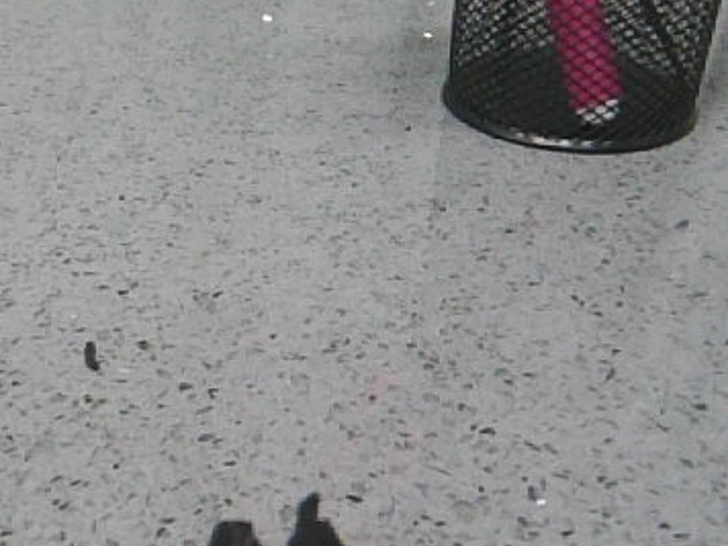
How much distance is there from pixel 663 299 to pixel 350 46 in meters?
0.184

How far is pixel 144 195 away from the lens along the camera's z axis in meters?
0.281

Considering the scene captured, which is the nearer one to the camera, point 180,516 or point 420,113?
point 180,516

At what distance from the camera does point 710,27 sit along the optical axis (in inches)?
12.49

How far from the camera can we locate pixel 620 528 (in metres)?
0.184

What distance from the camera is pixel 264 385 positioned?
0.697 feet

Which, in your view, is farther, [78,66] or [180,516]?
[78,66]

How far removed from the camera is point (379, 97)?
1.136ft

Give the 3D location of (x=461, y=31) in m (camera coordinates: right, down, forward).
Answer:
(0.030, -0.076, 0.328)

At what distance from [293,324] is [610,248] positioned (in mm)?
89

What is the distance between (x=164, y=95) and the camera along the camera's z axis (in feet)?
1.122

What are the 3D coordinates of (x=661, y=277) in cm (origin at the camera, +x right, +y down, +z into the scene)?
(7.3, 0.1, 25.7)

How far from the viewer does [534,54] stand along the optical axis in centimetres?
30.9

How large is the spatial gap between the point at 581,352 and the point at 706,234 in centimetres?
6.9

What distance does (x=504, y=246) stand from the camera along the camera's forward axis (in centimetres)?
26.6

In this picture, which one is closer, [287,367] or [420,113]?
[287,367]

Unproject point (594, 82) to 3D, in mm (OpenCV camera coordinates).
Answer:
(67, -56, 306)

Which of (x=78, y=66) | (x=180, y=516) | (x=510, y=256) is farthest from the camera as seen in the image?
(x=78, y=66)

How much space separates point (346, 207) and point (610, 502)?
0.120 meters

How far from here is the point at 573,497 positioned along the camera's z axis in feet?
0.622

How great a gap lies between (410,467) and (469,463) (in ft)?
0.038

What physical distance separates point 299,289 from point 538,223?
7.2cm

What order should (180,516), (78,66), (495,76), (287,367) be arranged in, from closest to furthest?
(180,516) → (287,367) → (495,76) → (78,66)
